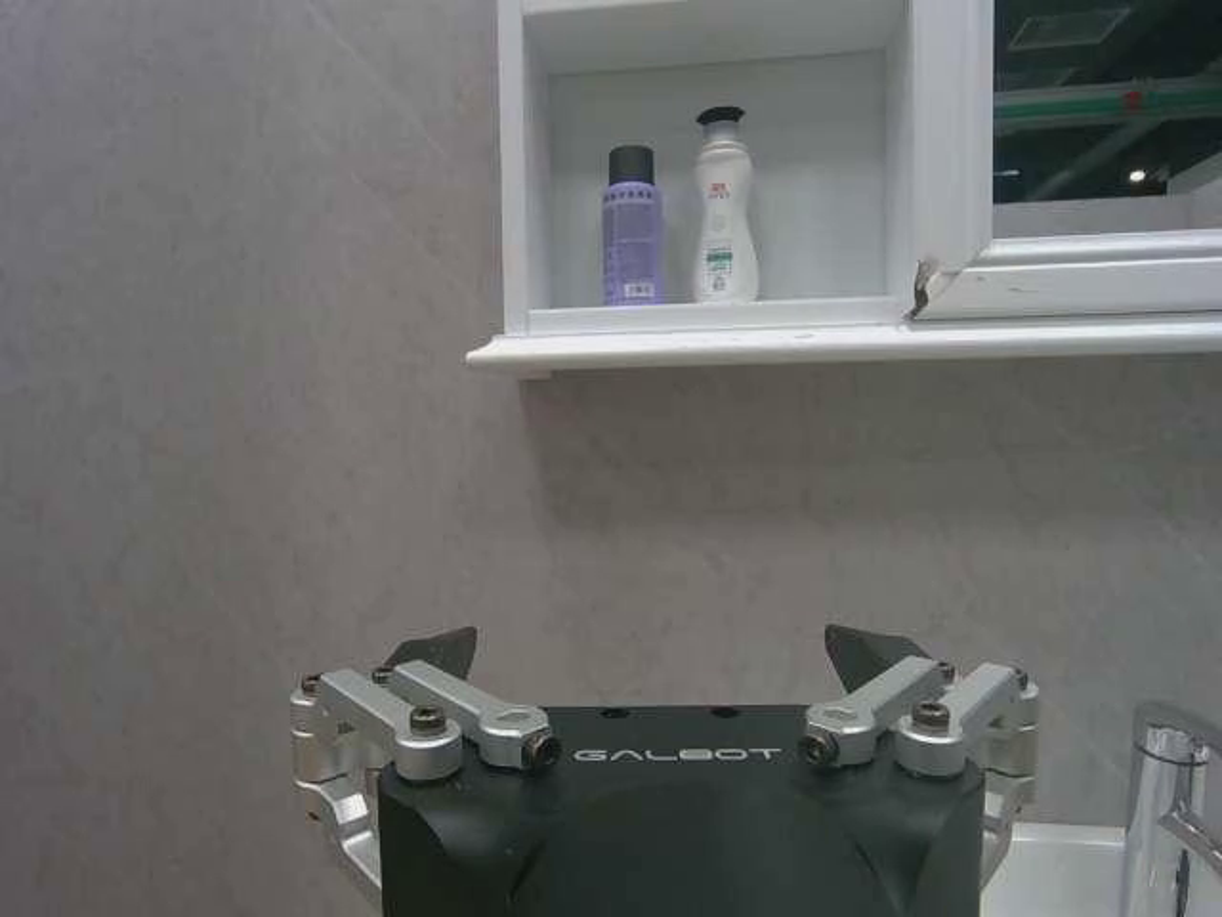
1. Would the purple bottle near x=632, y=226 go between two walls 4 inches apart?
Yes
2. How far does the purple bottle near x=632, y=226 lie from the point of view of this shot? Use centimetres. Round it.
55 centimetres
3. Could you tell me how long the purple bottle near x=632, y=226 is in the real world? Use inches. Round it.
5 inches
